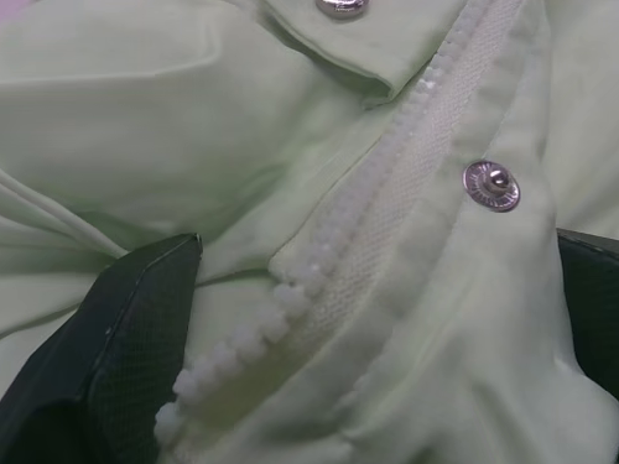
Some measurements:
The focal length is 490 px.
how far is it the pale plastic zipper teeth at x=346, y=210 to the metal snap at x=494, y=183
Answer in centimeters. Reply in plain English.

Estimated: 2.6 centimeters.

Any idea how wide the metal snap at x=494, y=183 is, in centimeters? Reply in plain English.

My estimate is 1.1 centimeters.

